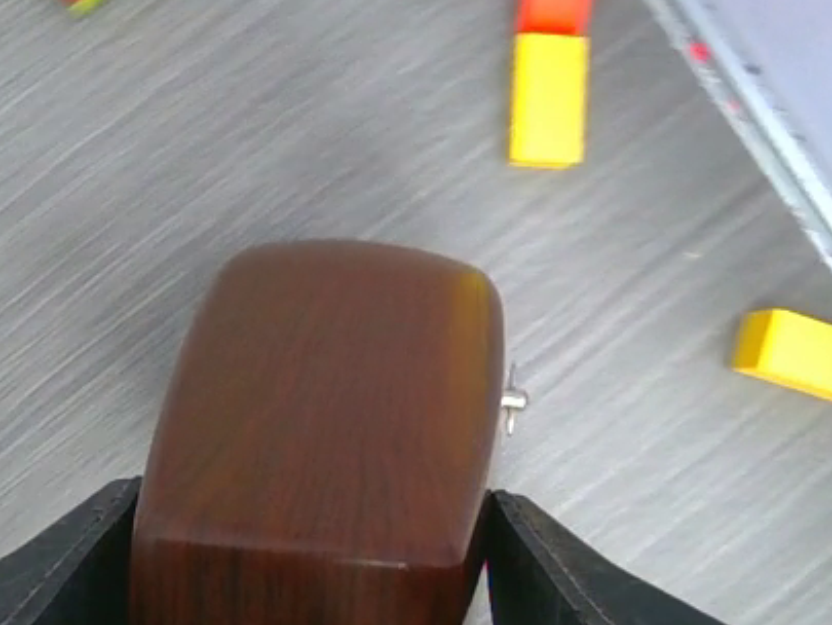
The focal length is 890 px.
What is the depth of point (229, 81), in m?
0.36
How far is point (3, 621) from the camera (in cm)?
8.8
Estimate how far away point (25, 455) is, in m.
0.36
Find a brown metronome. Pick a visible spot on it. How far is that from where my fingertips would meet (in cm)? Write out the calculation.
Where the fingertips would meet: pixel (315, 508), depth ≈ 14.9 cm
Brown metronome: pixel (313, 488), depth ≈ 12.3 cm
Ahead = object depth − fingertip depth = 12.3 − 14.9 = -2.6 cm
Right of the fingertips ≈ 0.0 cm
Down from the fingertips ≈ -0.6 cm
Straight-line distance = √(ahead² + right² + down²) = √((-2.6)² + 0.0² + (-0.6)²) = 2.7 cm
